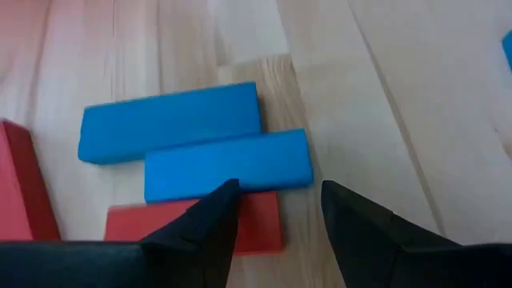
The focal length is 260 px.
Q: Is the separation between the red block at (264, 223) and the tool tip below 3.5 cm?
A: Yes
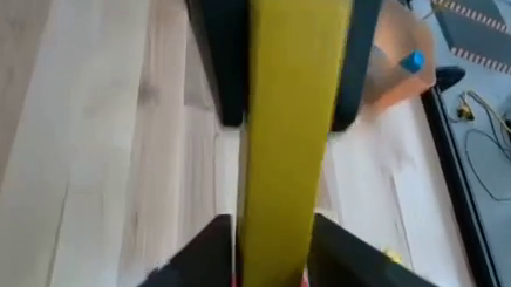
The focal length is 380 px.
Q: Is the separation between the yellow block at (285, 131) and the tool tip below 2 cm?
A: No
